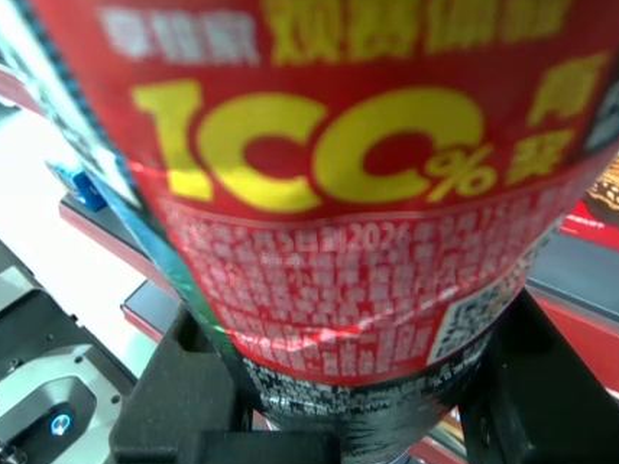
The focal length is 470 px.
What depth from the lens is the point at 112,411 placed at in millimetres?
385

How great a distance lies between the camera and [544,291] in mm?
283

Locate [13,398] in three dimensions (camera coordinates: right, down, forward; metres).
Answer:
(-0.250, 0.141, 0.400)

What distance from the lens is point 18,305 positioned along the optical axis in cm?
47.3

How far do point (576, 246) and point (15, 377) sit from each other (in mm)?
455

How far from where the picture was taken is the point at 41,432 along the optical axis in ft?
1.252

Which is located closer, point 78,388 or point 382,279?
point 382,279

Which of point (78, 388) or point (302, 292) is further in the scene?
point (78, 388)

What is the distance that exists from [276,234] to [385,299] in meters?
0.017

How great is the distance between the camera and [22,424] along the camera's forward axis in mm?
385

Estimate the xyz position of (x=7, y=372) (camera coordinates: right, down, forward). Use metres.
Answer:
(-0.273, 0.127, 0.427)

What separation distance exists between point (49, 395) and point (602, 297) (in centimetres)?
42.0

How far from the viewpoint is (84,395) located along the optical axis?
0.397 metres

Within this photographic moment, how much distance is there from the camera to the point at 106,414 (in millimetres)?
384

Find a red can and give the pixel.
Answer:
(359,224)

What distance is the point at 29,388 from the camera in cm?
40.5

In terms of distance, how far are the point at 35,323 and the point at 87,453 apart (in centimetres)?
15.9
